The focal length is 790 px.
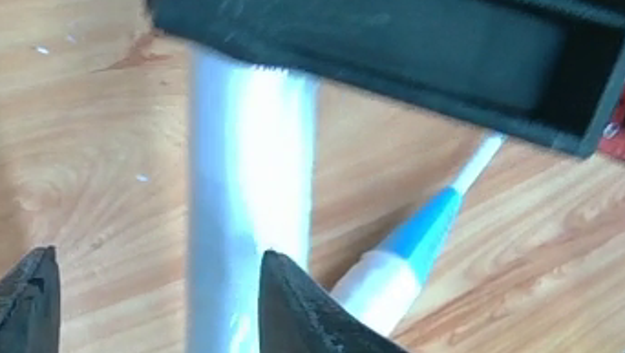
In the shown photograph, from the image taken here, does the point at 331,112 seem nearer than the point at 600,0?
No

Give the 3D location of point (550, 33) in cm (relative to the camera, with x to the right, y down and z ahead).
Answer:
(4.2, -2.6, 15.1)

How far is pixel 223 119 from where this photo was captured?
0.16m

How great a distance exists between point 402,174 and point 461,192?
0.080 ft

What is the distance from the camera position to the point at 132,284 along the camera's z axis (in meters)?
0.26

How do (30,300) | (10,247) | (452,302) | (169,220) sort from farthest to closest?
(452,302) → (169,220) → (10,247) → (30,300)

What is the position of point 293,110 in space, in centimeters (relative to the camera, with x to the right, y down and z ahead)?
(-0.4, -1.3, 16.0)

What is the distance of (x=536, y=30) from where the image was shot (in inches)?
5.93

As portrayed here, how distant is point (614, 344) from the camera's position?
42.9 centimetres

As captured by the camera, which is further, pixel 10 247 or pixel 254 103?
pixel 10 247

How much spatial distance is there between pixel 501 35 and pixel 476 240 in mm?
229

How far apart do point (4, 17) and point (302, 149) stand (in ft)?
0.42

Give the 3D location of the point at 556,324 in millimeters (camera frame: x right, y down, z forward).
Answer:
(113, 70, 401)

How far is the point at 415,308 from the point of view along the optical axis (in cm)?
34.2

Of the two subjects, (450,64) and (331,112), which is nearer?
(450,64)

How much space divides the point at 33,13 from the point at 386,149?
0.518ft

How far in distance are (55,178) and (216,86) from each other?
109 millimetres

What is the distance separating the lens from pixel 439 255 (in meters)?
0.35

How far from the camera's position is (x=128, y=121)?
263mm

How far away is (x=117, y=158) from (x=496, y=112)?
14.8 centimetres

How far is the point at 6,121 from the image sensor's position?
0.23m

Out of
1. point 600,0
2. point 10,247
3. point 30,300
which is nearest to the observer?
point 30,300

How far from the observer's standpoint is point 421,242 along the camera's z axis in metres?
0.32
